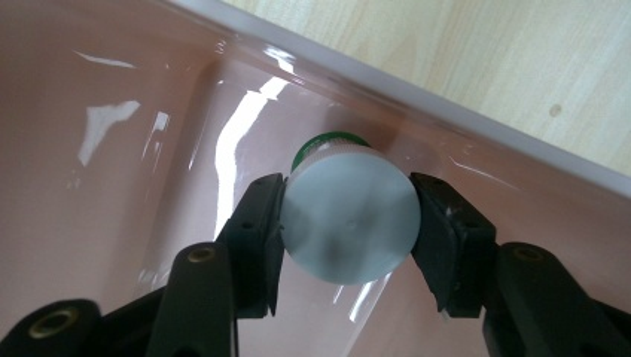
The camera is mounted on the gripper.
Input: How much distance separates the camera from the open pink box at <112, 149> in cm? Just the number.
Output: 18.1
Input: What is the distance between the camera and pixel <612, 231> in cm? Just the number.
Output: 19.1
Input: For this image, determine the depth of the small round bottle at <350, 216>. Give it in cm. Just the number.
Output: 9.1
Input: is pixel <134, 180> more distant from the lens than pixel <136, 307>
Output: yes
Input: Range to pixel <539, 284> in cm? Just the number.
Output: 6.1
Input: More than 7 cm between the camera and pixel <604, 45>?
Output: yes
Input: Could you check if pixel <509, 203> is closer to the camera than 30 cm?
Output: yes
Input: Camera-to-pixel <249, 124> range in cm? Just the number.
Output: 17.7
